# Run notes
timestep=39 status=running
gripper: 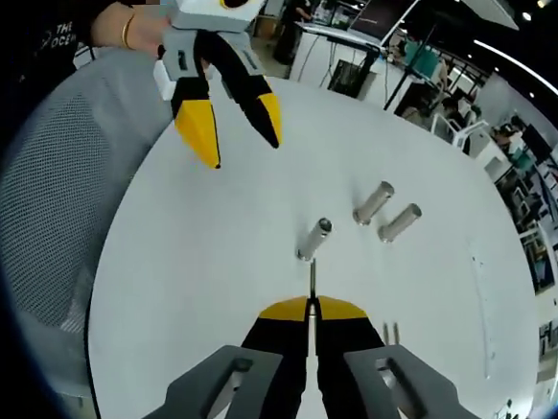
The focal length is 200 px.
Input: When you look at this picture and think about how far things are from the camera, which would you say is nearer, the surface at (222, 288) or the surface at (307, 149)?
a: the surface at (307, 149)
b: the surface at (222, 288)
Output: b
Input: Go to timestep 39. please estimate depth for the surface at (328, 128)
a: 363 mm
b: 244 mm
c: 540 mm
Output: a
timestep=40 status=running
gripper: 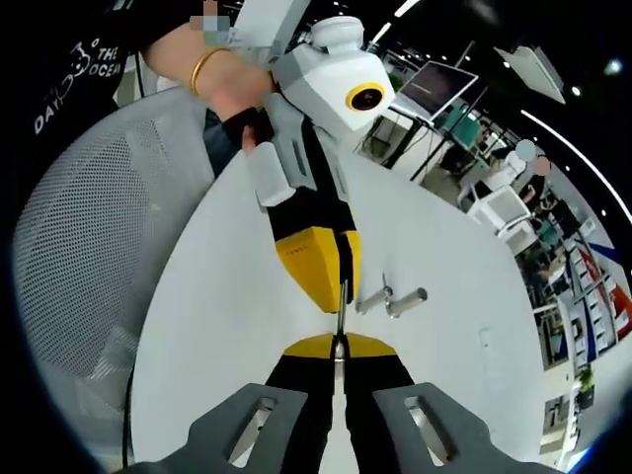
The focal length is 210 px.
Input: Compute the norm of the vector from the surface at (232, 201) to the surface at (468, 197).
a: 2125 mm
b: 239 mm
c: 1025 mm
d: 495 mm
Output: a
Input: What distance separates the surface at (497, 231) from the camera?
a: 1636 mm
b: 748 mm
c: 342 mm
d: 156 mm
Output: a
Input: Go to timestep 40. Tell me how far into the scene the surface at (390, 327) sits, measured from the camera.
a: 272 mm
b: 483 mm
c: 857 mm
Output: a
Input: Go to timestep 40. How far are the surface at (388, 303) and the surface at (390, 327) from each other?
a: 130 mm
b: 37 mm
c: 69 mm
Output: b
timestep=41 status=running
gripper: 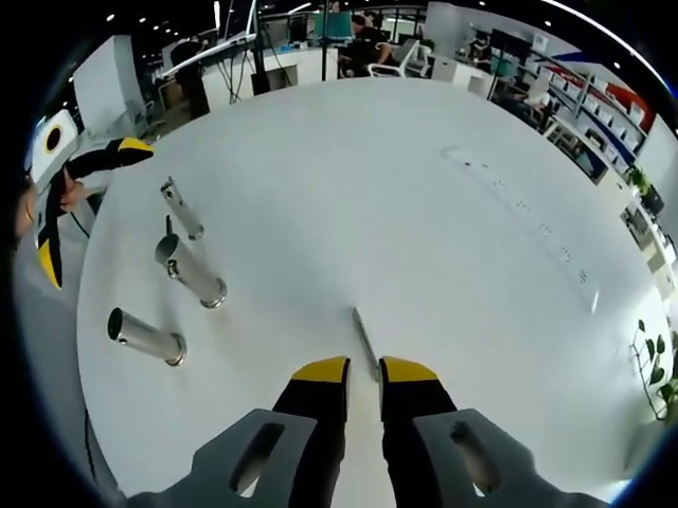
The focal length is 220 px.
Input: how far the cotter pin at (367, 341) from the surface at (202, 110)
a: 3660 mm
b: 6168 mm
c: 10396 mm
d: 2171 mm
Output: a
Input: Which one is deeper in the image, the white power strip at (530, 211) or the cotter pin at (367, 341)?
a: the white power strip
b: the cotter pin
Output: a
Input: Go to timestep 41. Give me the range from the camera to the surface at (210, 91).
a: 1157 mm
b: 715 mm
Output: a
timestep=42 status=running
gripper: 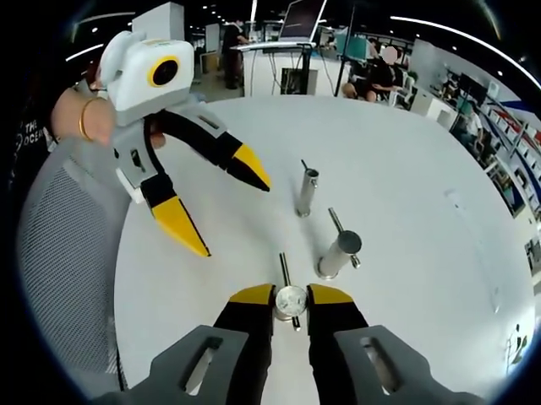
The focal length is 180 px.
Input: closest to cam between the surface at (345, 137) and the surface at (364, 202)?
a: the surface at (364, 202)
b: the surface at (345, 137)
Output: a
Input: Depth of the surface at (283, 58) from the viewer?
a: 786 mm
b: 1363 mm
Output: b
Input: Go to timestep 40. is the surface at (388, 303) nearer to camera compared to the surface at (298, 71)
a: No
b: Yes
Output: a
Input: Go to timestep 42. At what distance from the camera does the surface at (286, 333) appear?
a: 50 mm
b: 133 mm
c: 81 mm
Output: b
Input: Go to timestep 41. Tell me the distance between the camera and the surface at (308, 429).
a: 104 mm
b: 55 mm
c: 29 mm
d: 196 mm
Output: b
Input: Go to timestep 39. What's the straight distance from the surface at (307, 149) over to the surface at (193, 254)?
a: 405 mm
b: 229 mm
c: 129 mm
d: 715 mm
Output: b
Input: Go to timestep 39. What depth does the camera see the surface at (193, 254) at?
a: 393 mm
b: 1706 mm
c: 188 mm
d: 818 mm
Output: c
